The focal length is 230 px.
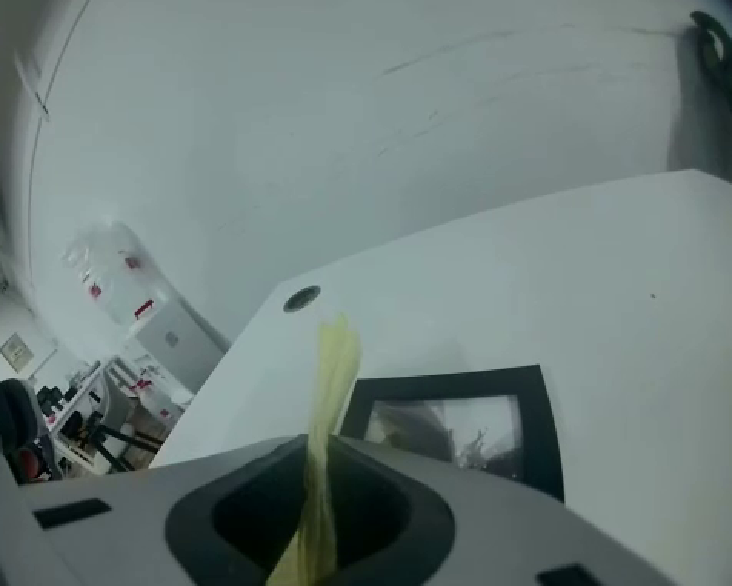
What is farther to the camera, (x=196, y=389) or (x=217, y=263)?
(x=196, y=389)

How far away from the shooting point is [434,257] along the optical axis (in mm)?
295

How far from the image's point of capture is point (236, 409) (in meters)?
0.195

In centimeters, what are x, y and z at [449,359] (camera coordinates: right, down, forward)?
(6.1, 4.6, 16.1)

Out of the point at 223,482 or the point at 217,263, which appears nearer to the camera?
the point at 223,482

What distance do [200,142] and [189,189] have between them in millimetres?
166

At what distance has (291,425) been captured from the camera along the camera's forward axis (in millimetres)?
158

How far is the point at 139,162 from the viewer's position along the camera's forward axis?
553 mm

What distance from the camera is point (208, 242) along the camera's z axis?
714 millimetres

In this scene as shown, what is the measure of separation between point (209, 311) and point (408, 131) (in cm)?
101.0

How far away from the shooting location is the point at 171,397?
0.899m

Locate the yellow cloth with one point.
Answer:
[329,386]

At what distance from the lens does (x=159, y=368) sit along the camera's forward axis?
751 mm

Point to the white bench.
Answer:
[672,319]

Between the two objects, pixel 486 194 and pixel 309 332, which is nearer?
pixel 309 332

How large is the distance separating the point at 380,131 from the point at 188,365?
117.3 centimetres

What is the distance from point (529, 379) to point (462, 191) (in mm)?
561

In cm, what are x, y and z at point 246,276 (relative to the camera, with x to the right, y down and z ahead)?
(-42.8, -6.9, 77.4)

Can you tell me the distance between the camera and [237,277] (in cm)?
78.5
